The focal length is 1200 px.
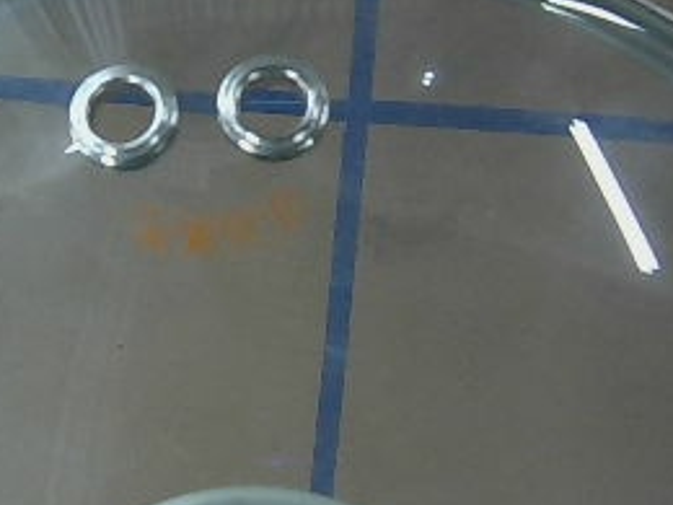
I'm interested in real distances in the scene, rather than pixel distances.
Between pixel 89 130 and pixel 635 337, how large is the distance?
1.111 ft

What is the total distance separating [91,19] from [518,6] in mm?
73

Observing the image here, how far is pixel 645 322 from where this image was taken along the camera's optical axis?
51.0 cm

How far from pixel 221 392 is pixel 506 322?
123 millimetres

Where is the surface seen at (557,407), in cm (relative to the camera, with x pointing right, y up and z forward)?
(9.0, -6.4, 51.4)

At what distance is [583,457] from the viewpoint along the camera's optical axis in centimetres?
51.6

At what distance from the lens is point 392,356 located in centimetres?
51.0

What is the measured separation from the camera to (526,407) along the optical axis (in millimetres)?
513

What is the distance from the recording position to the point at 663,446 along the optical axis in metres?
0.524

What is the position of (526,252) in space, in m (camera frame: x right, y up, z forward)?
(0.078, 0.000, 0.515)

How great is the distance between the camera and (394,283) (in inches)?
20.24

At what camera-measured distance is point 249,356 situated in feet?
1.632

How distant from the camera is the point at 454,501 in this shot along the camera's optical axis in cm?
51.3

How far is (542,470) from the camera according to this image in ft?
1.692

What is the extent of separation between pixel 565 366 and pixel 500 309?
0.035m

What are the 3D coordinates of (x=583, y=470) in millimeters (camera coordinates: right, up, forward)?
(101, -90, 517)
